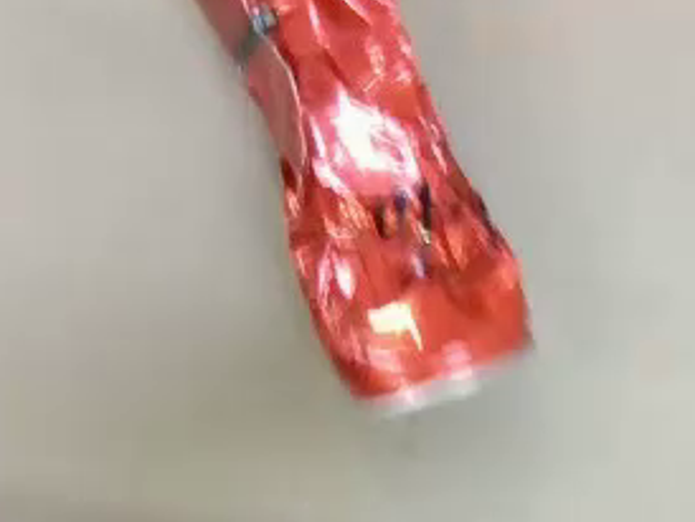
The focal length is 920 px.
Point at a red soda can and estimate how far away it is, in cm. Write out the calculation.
Location: (363, 247)
Edge pixels: (279, 178), (437, 116)
Size in pixels = √((437 - 279)² + (178 - 116)²) = 170 px
Actual size ≈ 4.1 cm
Depth = focal length × actual size / size in pixels = 920 × 4.1 / 170 = 22.2 cm
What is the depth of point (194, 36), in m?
0.239
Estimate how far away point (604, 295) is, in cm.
26.6
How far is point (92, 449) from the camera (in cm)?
25.9
